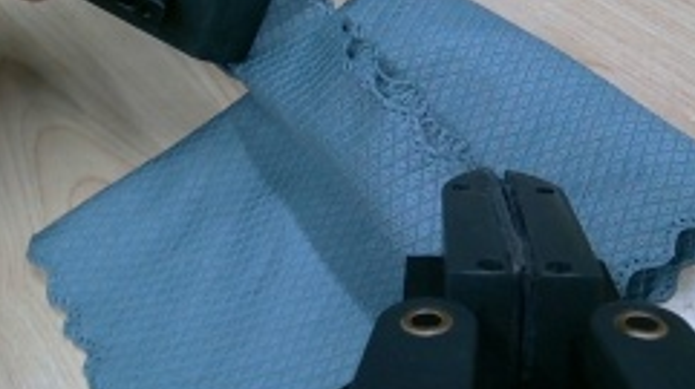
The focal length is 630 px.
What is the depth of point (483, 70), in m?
0.149
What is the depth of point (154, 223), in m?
0.161
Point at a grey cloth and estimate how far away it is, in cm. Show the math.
Location: (223, 266)
Endpoints: (46, 273), (617, 91)
Size in the image = sqrt((617 - 46)^2 + (273 - 91)^2) = 599 px
True size ≈ 14.5 cm
Distance from the camera = focal length * true size / size in the image = 630 * 14.5 / 599 = 15.3 cm
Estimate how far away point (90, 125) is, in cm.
19.0
